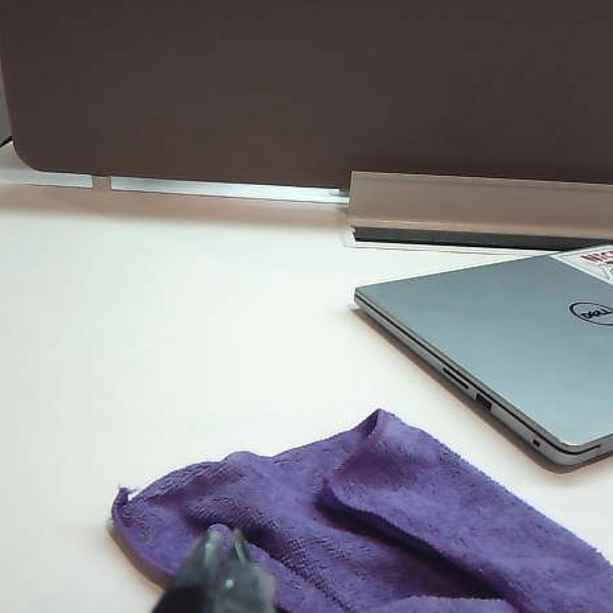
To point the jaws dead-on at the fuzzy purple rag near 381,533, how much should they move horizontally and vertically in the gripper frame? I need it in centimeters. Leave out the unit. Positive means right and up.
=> [+5.6, -15.5]
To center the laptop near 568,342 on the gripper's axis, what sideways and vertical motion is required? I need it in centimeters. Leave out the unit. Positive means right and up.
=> [+21.9, -15.4]
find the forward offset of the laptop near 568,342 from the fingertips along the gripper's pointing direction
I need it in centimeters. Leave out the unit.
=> 31.9
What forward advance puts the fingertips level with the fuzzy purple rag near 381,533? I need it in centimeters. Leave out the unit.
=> 14.1
